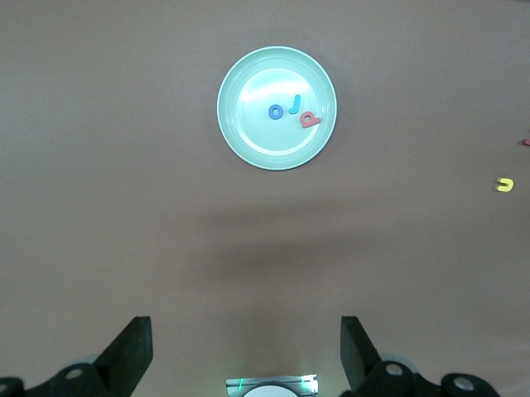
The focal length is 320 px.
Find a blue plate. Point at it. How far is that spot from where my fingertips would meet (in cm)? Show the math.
Where the fingertips would meet: pixel (247, 323), depth ≈ 16.4 cm
Blue plate: pixel (277, 84), depth ≈ 53.7 cm
Forward = object depth - fingertip depth = 53.7 - 16.4 = 37.3 cm
Right of the fingertips ≈ 2.6 cm
Down from the fingertips ≈ -25.9 cm
Total distance = √(forward² + right² + down²) = √(37.3² + 2.6² + (-25.9)²) = 45.5 cm
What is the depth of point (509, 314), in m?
0.62
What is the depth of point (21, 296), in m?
0.65
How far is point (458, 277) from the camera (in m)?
0.61
